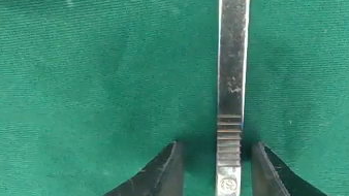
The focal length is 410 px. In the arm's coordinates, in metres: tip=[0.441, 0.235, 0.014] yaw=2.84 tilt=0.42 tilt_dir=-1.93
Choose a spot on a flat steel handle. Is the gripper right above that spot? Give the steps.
Flat steel handle: at (232, 46)
Going straight down, the gripper lands at: (216, 152)
Gap right in the image ~ 0.005 m
Gap up in the image ~ 0.042 m
Image right, in the arm's axes = (cos(yaw), sin(yaw)) = (cos(2.84), sin(2.84)) = (-0.955, 0.297)
Image up, in the arm's axes = (-sin(yaw), cos(yaw)) = (-0.297, -0.955)
Move = gap right * image right + gap up * image up = 0.005 * (-0.955, 0.297) + 0.042 * (-0.297, -0.955) = (-0.017, -0.039) m
Target = tip + move = (0.441, 0.235) + (-0.017, -0.039) = (0.424, 0.196) m
Distance to move = sqrt((-0.017)**2 + (-0.039)**2) = 0.043 m
Lined up (within 0.02 m)? 0.043 >= 0.02, so no
